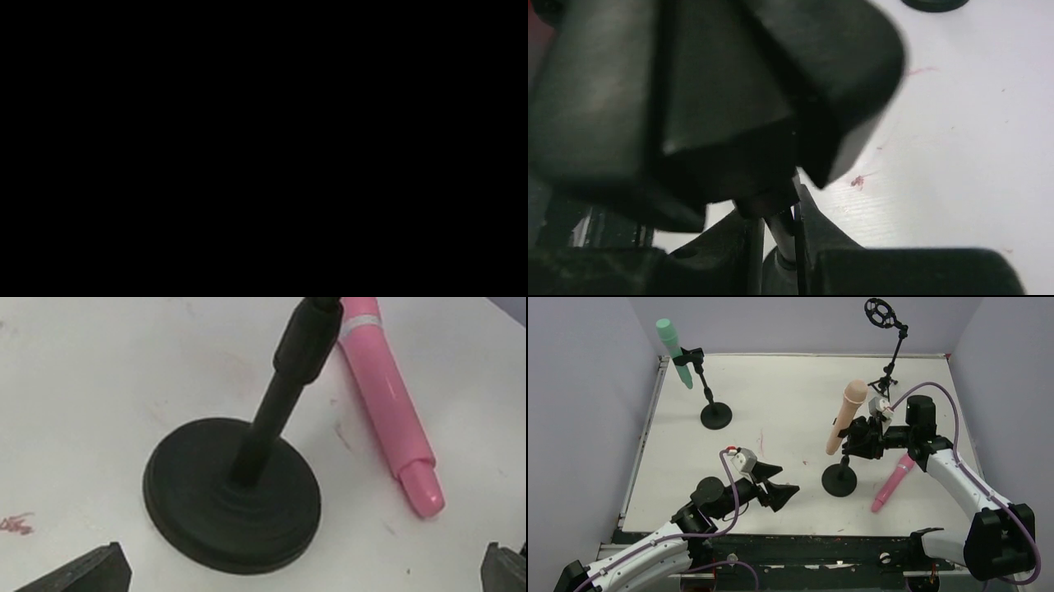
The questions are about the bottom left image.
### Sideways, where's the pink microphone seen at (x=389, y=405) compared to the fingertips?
50 millimeters right

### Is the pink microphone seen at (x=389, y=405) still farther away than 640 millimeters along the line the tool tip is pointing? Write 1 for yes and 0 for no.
0

